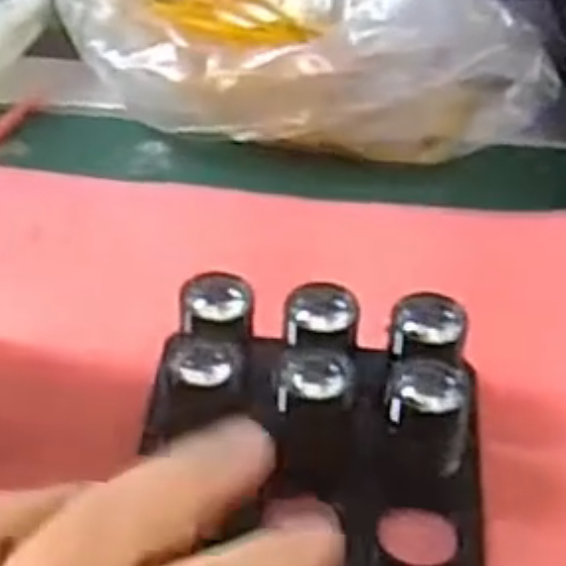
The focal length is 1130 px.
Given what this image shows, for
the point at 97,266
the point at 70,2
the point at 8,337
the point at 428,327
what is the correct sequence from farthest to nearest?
1. the point at 70,2
2. the point at 97,266
3. the point at 8,337
4. the point at 428,327

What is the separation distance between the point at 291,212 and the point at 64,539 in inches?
9.98

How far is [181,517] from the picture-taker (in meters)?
0.213

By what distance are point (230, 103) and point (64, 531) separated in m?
0.275

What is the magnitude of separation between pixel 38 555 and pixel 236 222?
0.801ft

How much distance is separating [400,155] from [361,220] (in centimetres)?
4.9

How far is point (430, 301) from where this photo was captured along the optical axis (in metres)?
0.344

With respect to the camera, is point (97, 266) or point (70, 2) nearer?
point (97, 266)

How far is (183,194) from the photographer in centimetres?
44.5

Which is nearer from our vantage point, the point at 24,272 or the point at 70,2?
the point at 24,272

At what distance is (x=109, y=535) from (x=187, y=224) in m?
0.233

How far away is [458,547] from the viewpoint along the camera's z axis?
316mm

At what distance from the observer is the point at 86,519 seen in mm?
205

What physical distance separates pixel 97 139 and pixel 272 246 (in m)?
0.108

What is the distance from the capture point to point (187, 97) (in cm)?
45.8

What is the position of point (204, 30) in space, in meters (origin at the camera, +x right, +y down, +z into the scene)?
(-0.032, -0.102, 0.449)

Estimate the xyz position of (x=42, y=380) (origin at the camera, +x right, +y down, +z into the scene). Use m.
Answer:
(-0.075, 0.031, 0.352)

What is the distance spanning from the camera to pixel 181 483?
21.6 cm

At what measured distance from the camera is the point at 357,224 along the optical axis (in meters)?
0.433

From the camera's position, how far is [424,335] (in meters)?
0.329

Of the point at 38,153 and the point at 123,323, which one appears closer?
the point at 123,323

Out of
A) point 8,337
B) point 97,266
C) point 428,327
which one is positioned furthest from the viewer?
point 97,266

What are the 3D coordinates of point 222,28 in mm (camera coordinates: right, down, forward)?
(-24, -103, 450)
